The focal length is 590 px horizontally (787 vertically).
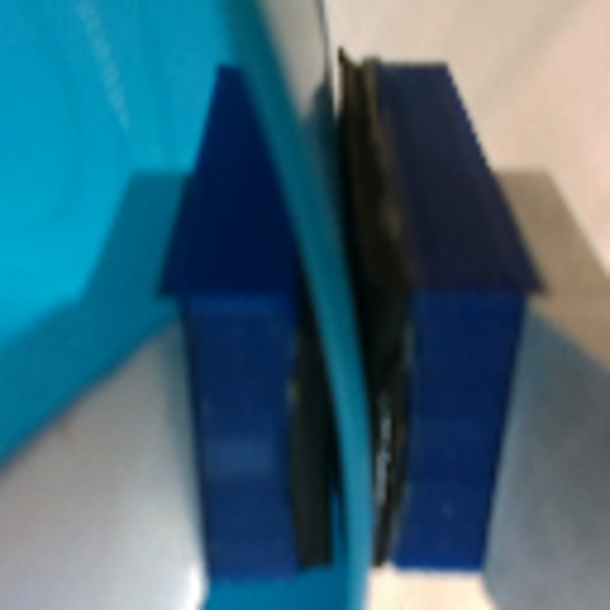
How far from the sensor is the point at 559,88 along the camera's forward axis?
0.13 m

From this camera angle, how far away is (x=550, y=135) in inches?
5.23

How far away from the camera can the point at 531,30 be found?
12.2 cm

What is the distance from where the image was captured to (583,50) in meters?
0.12

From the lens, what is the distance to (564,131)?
0.13 m

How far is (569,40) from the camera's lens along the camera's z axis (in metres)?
0.12

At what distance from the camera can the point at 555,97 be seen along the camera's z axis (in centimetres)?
12.9

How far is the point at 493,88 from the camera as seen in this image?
0.13 m

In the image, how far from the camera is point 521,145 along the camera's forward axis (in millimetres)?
133
